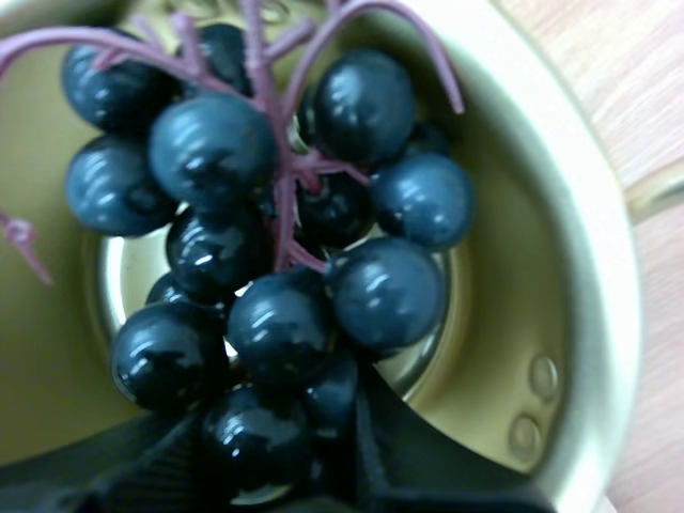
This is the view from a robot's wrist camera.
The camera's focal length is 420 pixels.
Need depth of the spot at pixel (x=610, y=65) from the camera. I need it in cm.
Approximately 12.8cm.
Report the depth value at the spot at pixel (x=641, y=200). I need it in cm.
Roughly 13.5cm from the viewpoint.
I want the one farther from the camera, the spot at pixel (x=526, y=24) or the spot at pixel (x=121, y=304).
The spot at pixel (x=121, y=304) is the more distant one.
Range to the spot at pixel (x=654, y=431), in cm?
Around 14.9cm.
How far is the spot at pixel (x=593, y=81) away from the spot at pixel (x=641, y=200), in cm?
It comes to 4.2cm.
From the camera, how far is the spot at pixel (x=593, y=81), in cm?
About 12.9cm.
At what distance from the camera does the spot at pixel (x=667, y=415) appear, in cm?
Depth: 14.7cm.
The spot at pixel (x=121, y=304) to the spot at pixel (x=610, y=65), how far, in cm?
Looks like 18.3cm.
